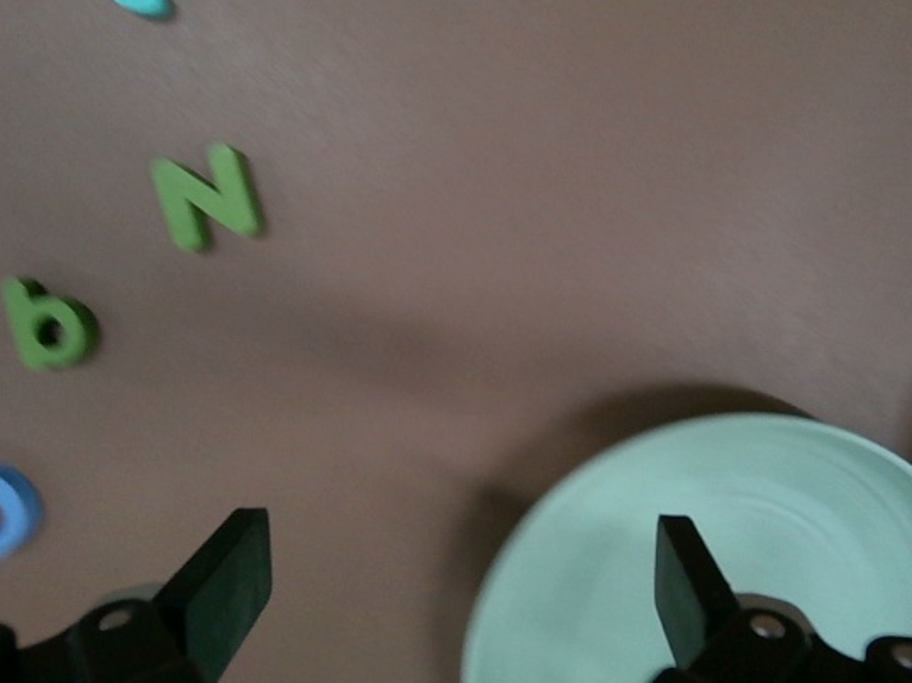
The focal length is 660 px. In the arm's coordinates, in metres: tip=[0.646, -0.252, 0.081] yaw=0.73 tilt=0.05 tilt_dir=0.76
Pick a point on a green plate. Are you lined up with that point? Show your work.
Green plate: at (814, 519)
Spot straight below the gripper: (466, 443)
Offset right in the image ≈ 0.133 m
Offset up in the image ≈ -0.033 m
Image right, in the arm's axes = (cos(yaw), sin(yaw)) = (cos(0.73), sin(0.73)) = (0.745, 0.667)
Image up, in the arm's axes = (-sin(yaw), cos(yaw)) = (-0.667, 0.745)
Move = offset right × image right + offset up × image up = 0.133 × (0.745, 0.667) + (-0.033) × (-0.667, 0.745) = (0.121, 0.064) m
New position = tip + move = (0.646, -0.252) + (0.121, 0.064) = (0.767, -0.188) m
Distance to move = √(0.121² + 0.064²) = 0.137 m
Lined up (within 0.02 m)? 0.137 ≥ 0.02, so no
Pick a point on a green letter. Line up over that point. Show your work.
Green letter: at (189, 197)
Spot straight below the gripper: (466, 443)
Offset right in the image ≈ -0.094 m
Offset up in the image ≈ 0.093 m
Image right, in the arm's axes = (cos(yaw), sin(yaw)) = (cos(0.73), sin(0.73)) = (0.745, 0.667)
Image up, in the arm's axes = (-sin(yaw), cos(yaw)) = (-0.667, 0.745)
Move = offset right × image right + offset up × image up = -0.094 × (0.745, 0.667) + 0.093 × (-0.667, 0.745) = (-0.132, 0.007) m
New position = tip + move = (0.646, -0.252) + (-0.132, 0.007) = (0.514, -0.245) m
Distance to move = √((-0.132)² + 0.007²) = 0.132 m
Lined up already (within 0.02 m)? 0.132 ≥ 0.02, so no
